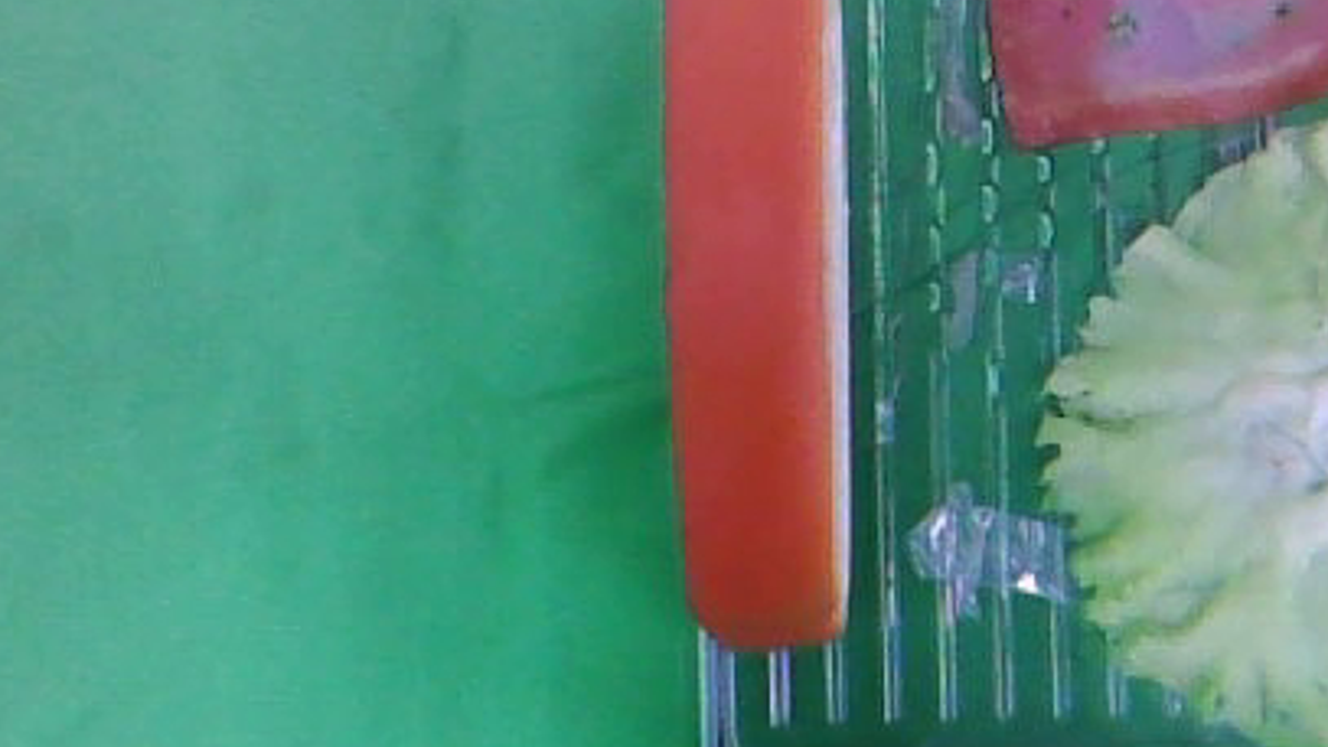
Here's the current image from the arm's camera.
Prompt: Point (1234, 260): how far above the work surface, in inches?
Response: Its height is 0.6 inches.

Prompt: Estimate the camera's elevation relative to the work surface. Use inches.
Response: The camera is at 12.1 inches.

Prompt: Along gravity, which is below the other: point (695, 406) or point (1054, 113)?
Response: It's point (1054, 113).

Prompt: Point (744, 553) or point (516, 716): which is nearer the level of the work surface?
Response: Point (516, 716) is lower.

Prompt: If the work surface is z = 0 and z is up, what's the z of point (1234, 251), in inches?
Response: Its height is 0.6 inches.

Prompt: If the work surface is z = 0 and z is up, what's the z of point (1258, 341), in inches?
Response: Its height is 0.8 inches.

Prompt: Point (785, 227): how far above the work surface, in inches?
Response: It's 5.2 inches up.

